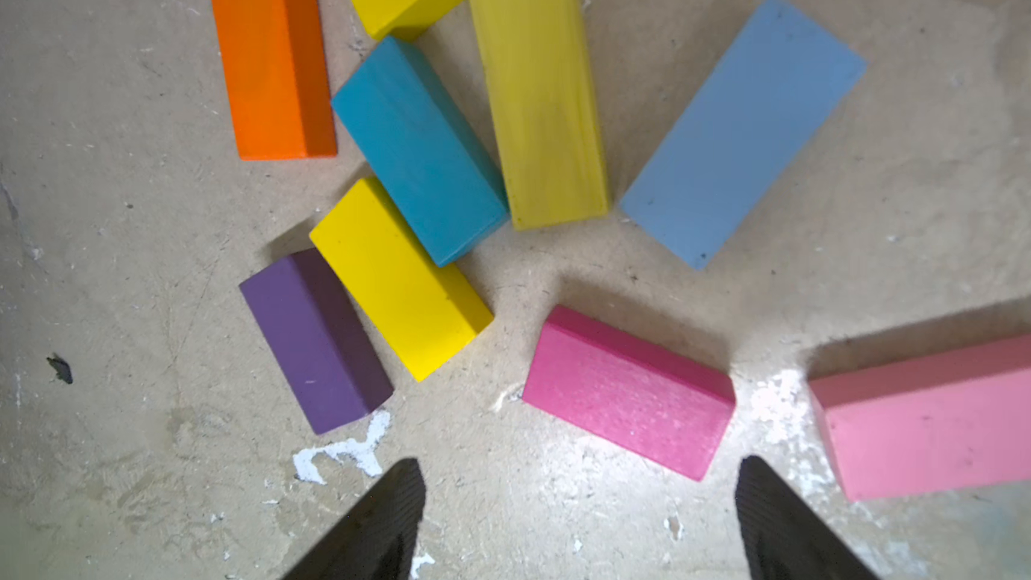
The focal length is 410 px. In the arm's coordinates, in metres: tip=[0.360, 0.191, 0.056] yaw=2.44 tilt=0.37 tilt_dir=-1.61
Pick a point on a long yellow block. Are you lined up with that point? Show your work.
Long yellow block: pixel (532, 59)
Where the gripper would land: (601, 407)
Error right in the picture ≈ -0.020 m
Error up in the picture ≈ 0.095 m
Picture right, in the arm's axes = (cos(yaw), sin(yaw)) = (cos(2.44), sin(2.44)) = (-0.764, 0.645)
Picture up, in the arm's axes = (-sin(yaw), cos(yaw)) = (-0.645, -0.764)
Move = error right × picture right + error up × picture up = -0.020 × (-0.764, 0.645) + 0.095 × (-0.645, -0.764) = (-0.046, -0.085) m
Goal = tip + move = (0.360, 0.191) + (-0.046, -0.085) = (0.314, 0.106) m
Length of the move = √((-0.046)² + (-0.085)²) = 0.097 m
Lined up (within 0.02 m)? 0.097 ≥ 0.02, so no
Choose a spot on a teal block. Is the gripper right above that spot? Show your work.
Teal block: pixel (420, 152)
Where the gripper would land: (601, 407)
Error right in the picture ≈ -0.056 m
Error up in the picture ≈ 0.072 m
Picture right, in the arm's axes = (cos(yaw), sin(yaw)) = (cos(2.44), sin(2.44)) = (-0.764, 0.645)
Picture up, in the arm's axes = (-sin(yaw), cos(yaw)) = (-0.645, -0.764)
Move = error right × picture right + error up × picture up = -0.056 × (-0.764, 0.645) + 0.072 × (-0.645, -0.764) = (-0.004, -0.091) m
Goal = tip + move = (0.360, 0.191) + (-0.004, -0.091) = (0.356, 0.100) m
Length of the move = √((-0.004)² + (-0.091)²) = 0.091 m
Lined up (within 0.02 m)? 0.091 ≥ 0.02, so no
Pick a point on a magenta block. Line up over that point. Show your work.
Magenta block: pixel (626, 391)
Where the gripper would land: (601, 407)
Error right in the picture ≈ 0.008 m
Error up in the picture ≈ 0.006 m
Picture right, in the arm's axes = (cos(yaw), sin(yaw)) = (cos(2.44), sin(2.44)) = (-0.764, 0.645)
Picture up, in the arm's axes = (-sin(yaw), cos(yaw)) = (-0.645, -0.764)
Move = error right × picture right + error up × picture up = 0.008 × (-0.764, 0.645) + 0.006 × (-0.645, -0.764) = (-0.010, 0.001) m
Goal = tip + move = (0.360, 0.191) + (-0.010, 0.001) = (0.350, 0.192) m
Length of the move = √((-0.010)² + 0.001²) = 0.010 m
Lined up before the move (within 0.02 m)? 0.010 < 0.02, so yes
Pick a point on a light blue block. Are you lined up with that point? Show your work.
Light blue block: pixel (744, 134)
Where the gripper would land: (601, 407)
Error right in the picture ≈ 0.035 m
Error up in the picture ≈ 0.076 m
Picture right, in the arm's axes = (cos(yaw), sin(yaw)) = (cos(2.44), sin(2.44)) = (-0.764, 0.645)
Picture up, in the arm's axes = (-sin(yaw), cos(yaw)) = (-0.645, -0.764)
Move = error right × picture right + error up × picture up = 0.035 × (-0.764, 0.645) + 0.076 × (-0.645, -0.764) = (-0.076, -0.035) m
Goal = tip + move = (0.360, 0.191) + (-0.076, -0.035) = (0.284, 0.156) m
Length of the move = √((-0.076)² + (-0.035)²) = 0.084 m
Lined up (within 0.02 m)? 0.084 ≥ 0.02, so no
